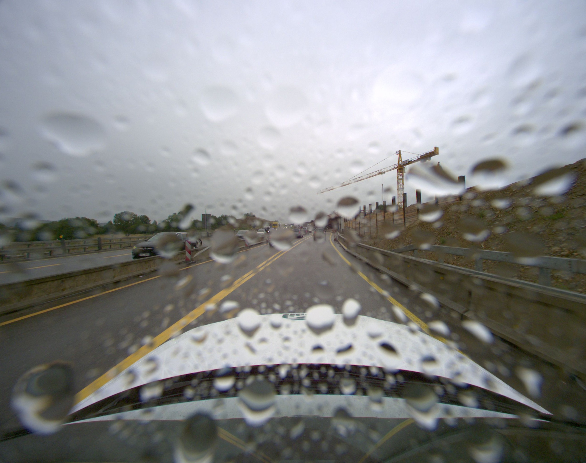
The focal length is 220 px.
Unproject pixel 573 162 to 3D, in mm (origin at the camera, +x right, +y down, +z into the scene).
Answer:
(12152, -2918, 9631)

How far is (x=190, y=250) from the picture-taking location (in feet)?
34.7

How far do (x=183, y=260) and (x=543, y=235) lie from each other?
45.1 ft

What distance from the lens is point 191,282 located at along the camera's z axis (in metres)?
10.7

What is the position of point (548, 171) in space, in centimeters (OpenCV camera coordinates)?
(1198, -274, 1045)

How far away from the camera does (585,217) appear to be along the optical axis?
6.67m

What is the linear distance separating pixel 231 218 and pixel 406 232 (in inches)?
576

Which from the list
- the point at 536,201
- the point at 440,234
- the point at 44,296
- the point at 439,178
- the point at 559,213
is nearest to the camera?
the point at 44,296

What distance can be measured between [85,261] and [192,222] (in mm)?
7555

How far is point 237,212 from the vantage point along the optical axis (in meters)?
19.9

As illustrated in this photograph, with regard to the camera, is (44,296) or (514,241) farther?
(514,241)

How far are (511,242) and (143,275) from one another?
43.8ft

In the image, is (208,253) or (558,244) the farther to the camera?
(208,253)

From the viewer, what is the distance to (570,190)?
8323 millimetres

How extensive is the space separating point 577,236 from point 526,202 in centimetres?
425

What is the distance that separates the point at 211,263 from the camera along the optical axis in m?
11.1

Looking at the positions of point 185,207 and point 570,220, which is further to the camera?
point 185,207

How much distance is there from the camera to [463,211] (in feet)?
42.0

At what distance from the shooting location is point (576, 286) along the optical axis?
5.04m

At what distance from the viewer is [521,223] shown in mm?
8450

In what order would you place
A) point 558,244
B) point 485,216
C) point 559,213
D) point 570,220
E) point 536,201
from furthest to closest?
point 485,216
point 536,201
point 559,213
point 570,220
point 558,244

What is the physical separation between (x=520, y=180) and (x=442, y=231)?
5.29 m

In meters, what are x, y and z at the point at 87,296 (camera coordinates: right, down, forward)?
(-5.44, 1.71, 5.68)
